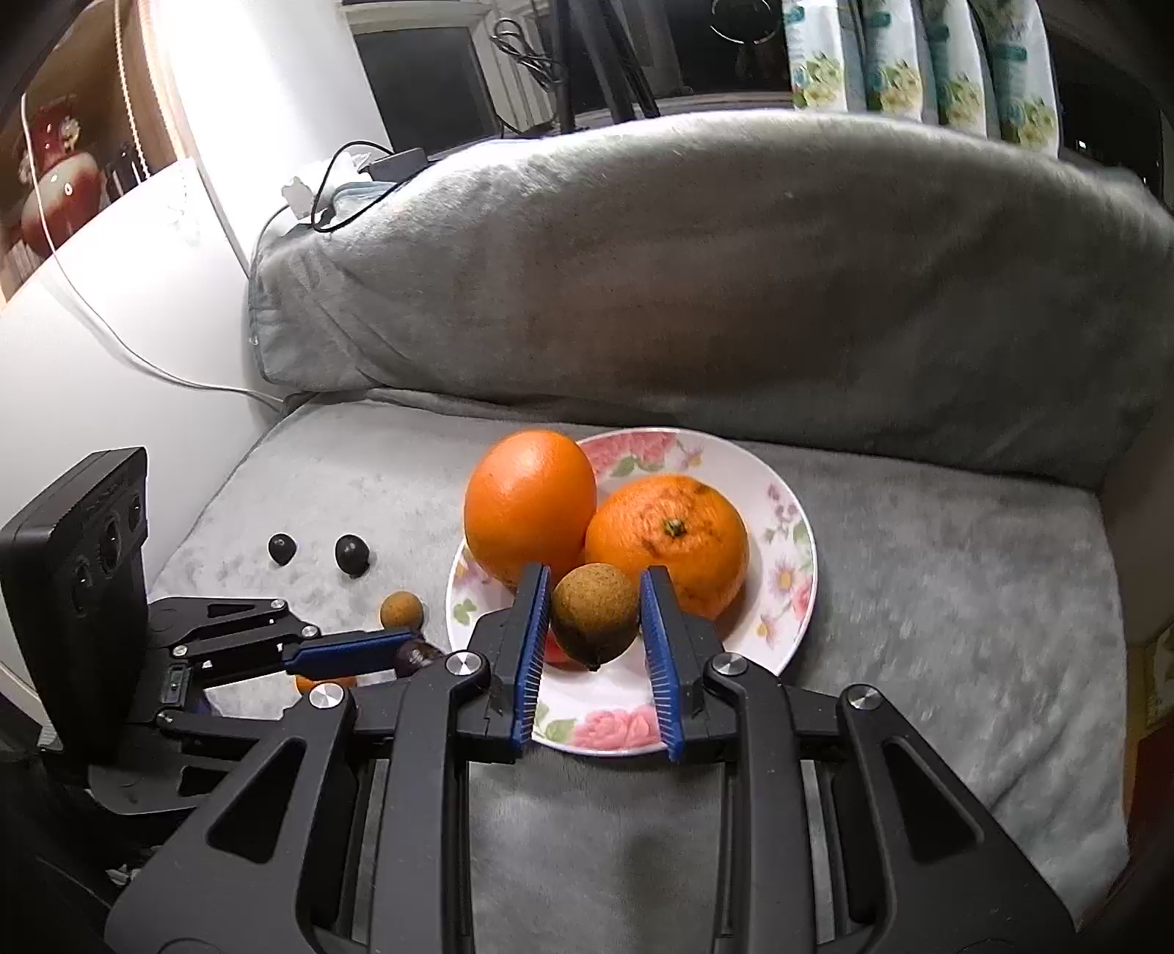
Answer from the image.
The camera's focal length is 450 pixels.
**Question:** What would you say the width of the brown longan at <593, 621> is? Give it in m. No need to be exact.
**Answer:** 0.03 metres

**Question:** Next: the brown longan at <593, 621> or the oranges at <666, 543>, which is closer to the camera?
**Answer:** The brown longan

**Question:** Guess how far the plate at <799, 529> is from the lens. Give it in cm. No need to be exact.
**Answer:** 20 centimetres

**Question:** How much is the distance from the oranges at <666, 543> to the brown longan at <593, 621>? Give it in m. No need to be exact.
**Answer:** 0.06 metres

